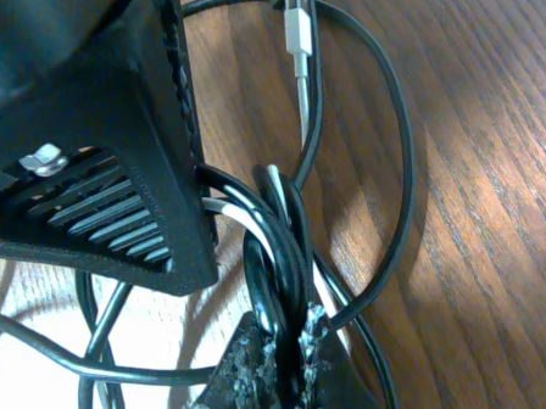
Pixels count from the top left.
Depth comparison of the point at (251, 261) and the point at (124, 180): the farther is the point at (251, 261).
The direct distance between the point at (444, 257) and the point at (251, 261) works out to 3.2 inches.
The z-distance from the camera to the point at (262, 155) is 6.6 inches.
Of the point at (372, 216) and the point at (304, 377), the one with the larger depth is the point at (372, 216).
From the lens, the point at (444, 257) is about 5.8 inches away.
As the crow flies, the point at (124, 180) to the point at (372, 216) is 4.1 inches.
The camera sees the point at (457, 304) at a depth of 5.6 inches.
